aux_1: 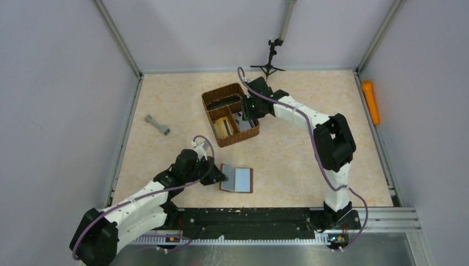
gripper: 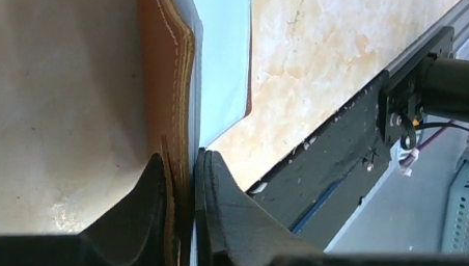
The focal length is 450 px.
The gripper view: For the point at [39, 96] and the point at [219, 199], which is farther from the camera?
The point at [39, 96]

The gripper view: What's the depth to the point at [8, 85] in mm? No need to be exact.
145mm

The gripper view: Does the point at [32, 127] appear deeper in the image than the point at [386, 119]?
Nope

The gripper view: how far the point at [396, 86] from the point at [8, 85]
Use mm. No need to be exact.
375mm

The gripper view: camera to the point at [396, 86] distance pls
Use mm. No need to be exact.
440mm

